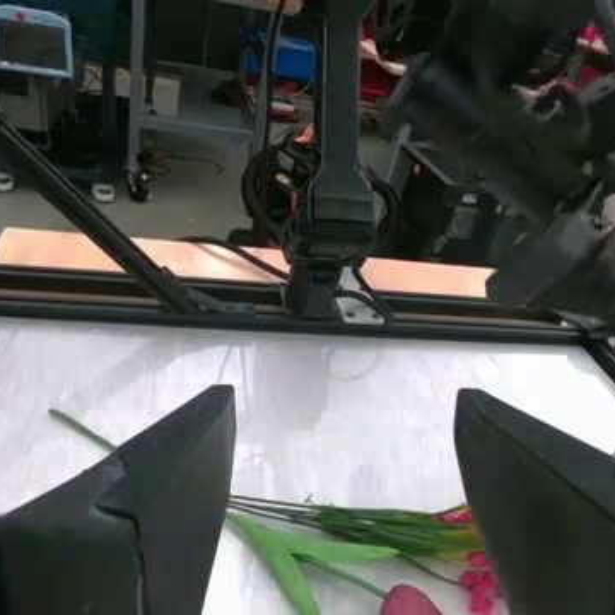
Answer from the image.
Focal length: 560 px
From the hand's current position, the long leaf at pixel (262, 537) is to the left.
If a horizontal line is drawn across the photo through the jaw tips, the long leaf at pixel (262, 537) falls below it.
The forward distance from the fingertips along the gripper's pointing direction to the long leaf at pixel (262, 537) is 20.6 cm.
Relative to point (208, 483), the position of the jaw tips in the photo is higher.
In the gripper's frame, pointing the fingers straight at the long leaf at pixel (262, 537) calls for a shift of 3.5 cm to the left and 22.5 cm down.
